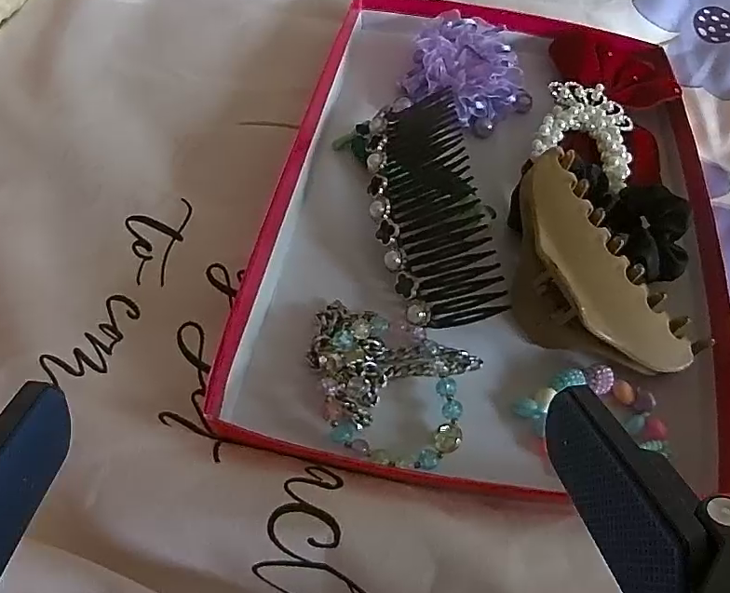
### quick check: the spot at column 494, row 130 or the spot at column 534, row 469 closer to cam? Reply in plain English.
Depth-wise, of the spot at column 494, row 130 and the spot at column 534, row 469, the nearer is the spot at column 534, row 469.

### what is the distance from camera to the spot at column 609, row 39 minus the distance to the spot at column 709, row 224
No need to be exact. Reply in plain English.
The spot at column 609, row 39 is more remote from the camera than the spot at column 709, row 224 by 0.07 m.

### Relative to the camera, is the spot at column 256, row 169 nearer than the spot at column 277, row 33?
yes

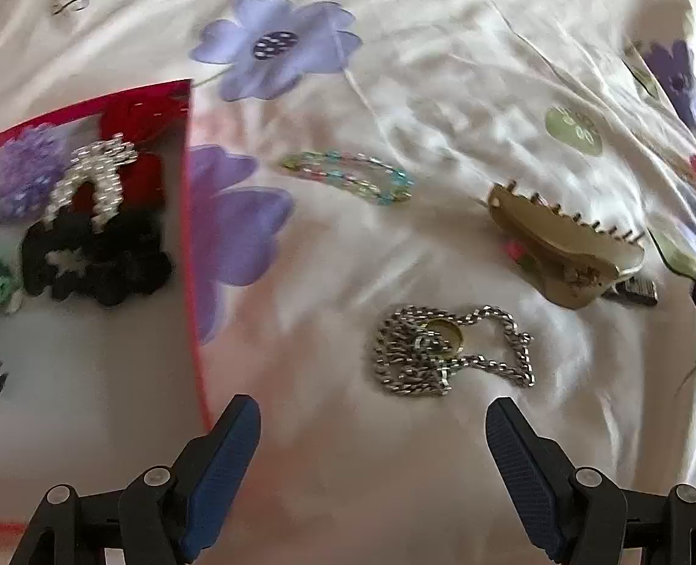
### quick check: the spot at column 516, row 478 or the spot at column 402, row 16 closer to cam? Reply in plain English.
Depth-wise, of the spot at column 516, row 478 and the spot at column 402, row 16, the nearer is the spot at column 516, row 478.

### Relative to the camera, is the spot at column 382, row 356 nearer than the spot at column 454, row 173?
yes

